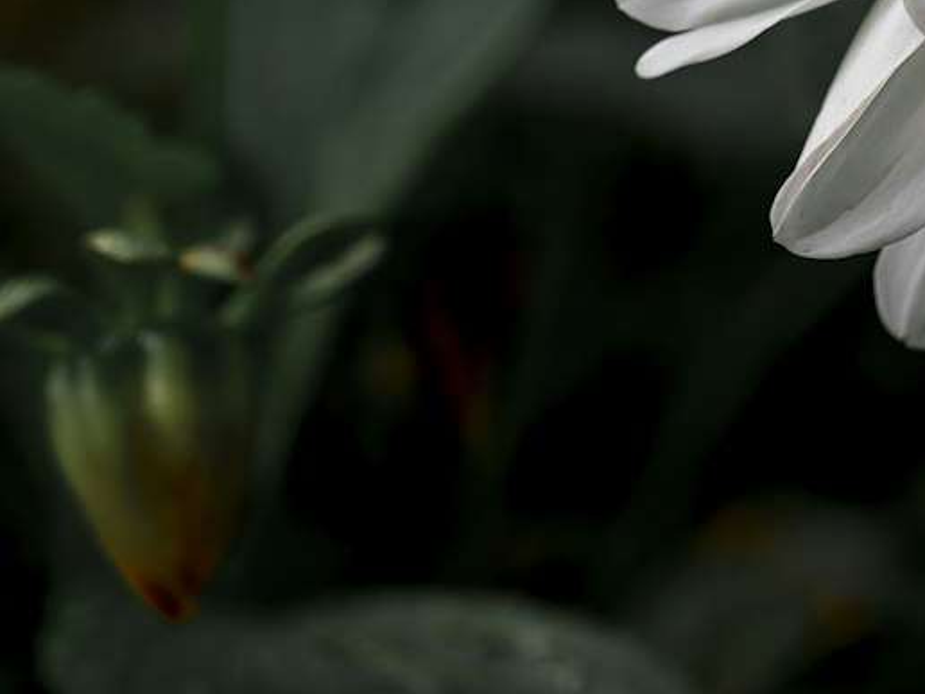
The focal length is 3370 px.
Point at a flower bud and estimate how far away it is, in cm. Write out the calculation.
Pixel: (156, 456)
Endpoints: (138, 332), (178, 623)
Apparent span = √((178 - 138)² + (623 - 332)²) = 294 px
Physical span ≈ 2.7 cm
Distance from the camera = focal length · physical span / apparent span = 3370 · 2.7 / 294 = 30.9 cm
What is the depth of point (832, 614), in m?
0.41
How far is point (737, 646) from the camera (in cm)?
40.9
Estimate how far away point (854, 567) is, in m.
0.42
